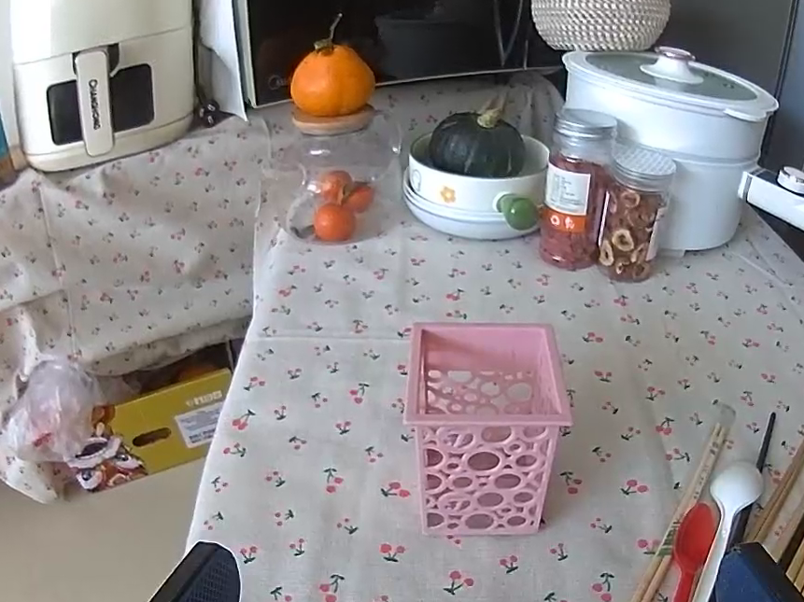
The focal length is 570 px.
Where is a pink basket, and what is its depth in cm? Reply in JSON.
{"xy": [486, 441], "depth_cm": 27.5}
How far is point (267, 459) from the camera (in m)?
0.362
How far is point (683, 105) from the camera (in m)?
0.459
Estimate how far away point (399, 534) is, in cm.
32.8
